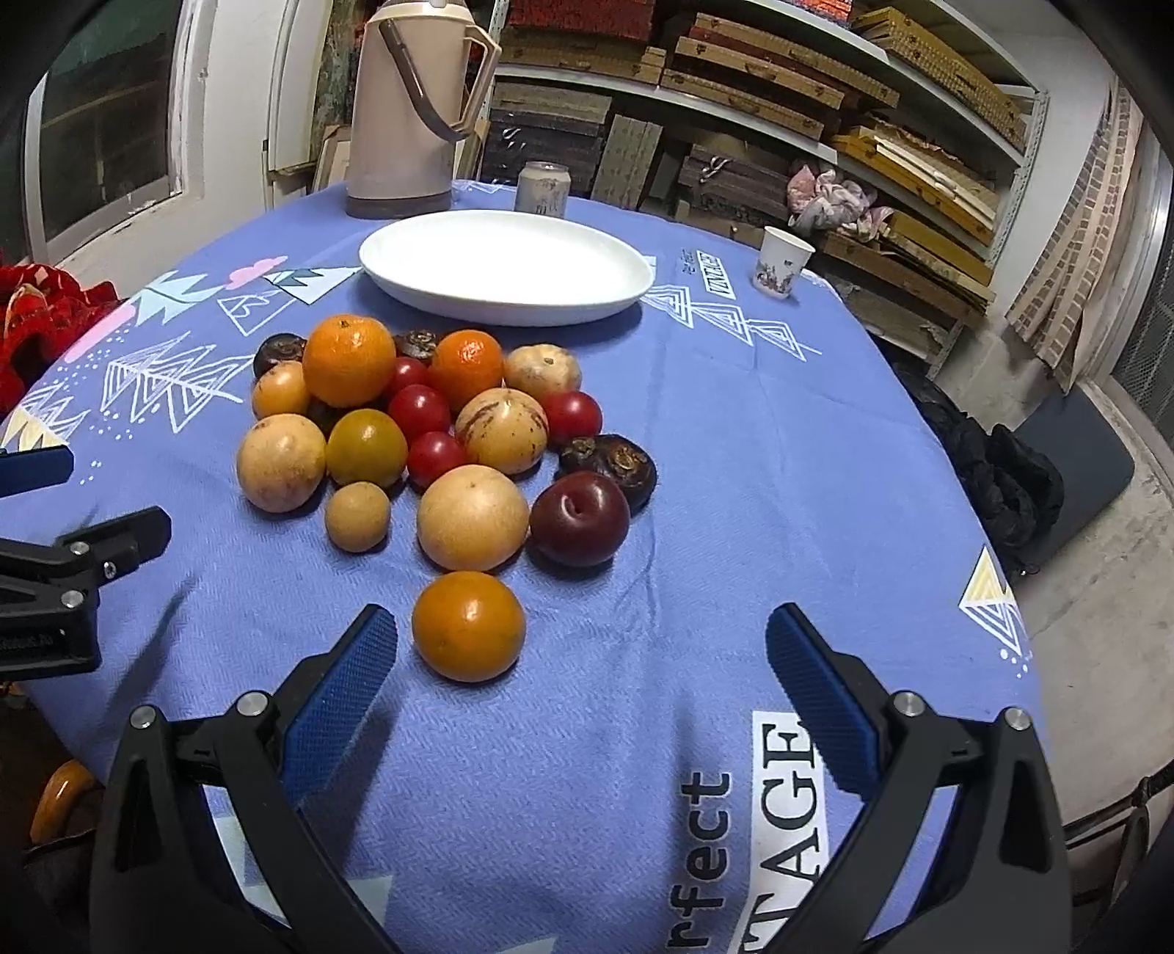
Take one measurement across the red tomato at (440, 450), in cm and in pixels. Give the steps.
Real size ≈ 2.6 cm
Edge pixels: (409, 471), (458, 440)
Size in the image = √((458 - 409)² + (471 - 440)²) = 58 px
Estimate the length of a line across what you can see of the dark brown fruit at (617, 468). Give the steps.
Real size ≈ 4.5 cm
Edge pixels: (570, 441), (653, 489)
Size in the image = √((653 - 570)² + (489 - 441)²) = 96 px
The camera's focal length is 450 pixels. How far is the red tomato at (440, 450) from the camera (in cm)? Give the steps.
Depth = focal length × real size / size in the image = 450 × 2.6 / 58 = 20.2 cm
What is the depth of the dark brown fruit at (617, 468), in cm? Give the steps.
Depth = focal length × real size / size in the image = 450 × 4.5 / 96 = 21.1 cm
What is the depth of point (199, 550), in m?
0.147
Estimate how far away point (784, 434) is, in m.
0.294
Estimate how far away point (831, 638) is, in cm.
18.4
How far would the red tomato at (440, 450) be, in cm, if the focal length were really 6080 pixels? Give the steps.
Depth = focal length × real size / size in the image = 6080 × 2.6 / 58 = 272.6 cm
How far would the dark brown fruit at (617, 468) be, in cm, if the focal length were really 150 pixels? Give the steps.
Depth = focal length × real size / size in the image = 150 × 4.5 / 96 = 7.0 cm
